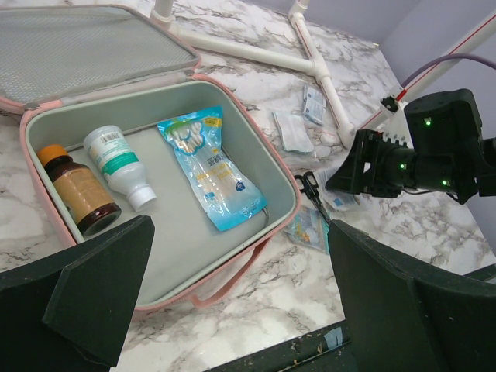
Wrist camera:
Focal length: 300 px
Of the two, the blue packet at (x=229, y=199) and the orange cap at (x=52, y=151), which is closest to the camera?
The orange cap is nearer the lens.

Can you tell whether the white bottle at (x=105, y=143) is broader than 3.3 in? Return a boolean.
false

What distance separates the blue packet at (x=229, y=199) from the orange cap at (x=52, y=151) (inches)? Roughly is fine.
Estimated: 8 in.

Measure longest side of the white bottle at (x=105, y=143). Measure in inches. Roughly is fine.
It measures roughly 4 in.

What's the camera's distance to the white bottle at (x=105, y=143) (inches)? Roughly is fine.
Estimated at 13 in.

